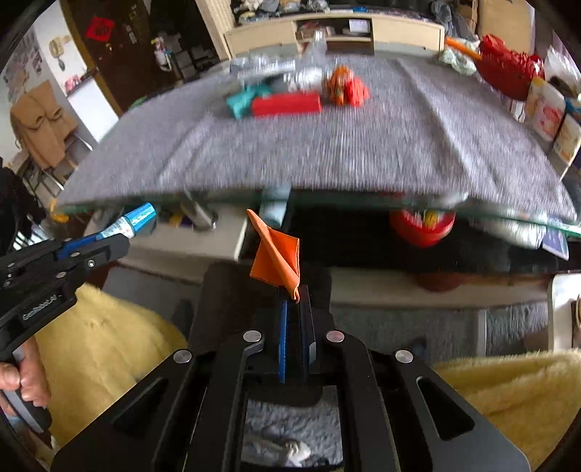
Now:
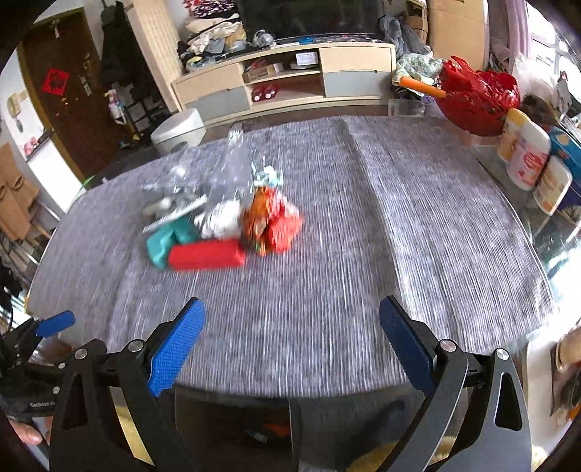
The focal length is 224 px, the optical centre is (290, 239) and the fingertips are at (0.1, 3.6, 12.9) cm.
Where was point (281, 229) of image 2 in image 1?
[357, 88]
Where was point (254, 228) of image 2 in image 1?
[337, 80]
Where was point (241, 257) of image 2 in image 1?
[320, 104]
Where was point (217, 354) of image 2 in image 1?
[293, 159]
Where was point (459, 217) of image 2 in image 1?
[489, 125]
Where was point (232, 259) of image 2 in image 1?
[314, 102]
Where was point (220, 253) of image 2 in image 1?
[303, 99]
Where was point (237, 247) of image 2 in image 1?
[318, 96]
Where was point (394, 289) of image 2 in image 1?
[444, 138]
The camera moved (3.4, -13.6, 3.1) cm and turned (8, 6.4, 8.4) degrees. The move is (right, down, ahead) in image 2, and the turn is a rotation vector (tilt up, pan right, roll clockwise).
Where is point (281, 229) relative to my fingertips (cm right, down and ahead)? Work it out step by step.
In image 1: (357, 88)
Lens distortion: too large to triangulate
Depth ≈ 18.7 cm
Right of the camera = (x − centre x) × depth / focal length = (281 − 290) × 18.7 / 224 = -0.8 cm
Down from the camera = (y − centre y) × depth / focal length = (229 − 239) × 18.7 / 224 = -0.8 cm
Offset = (right, down, depth) − fingertips = (-0.8, -0.8, 18.7) − (0.1, 3.6, 12.9) = (-0.9, -4.4, 5.8) cm
Between the fingers? no
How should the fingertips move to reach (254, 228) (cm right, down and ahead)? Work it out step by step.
In image 1: (337, 80)
Lens distortion: too large to triangulate
Depth ≈ 18.3 cm
Right of the camera = (x − centre x) × depth / focal length = (254 − 290) × 18.3 / 224 = -2.9 cm
Down from the camera = (y − centre y) × depth / focal length = (228 − 239) × 18.3 / 224 = -0.9 cm
Offset = (right, down, depth) − fingertips = (-2.9, -0.9, 18.3) − (0.1, 3.6, 12.9) = (-3.0, -4.5, 5.4) cm
Between the fingers? no
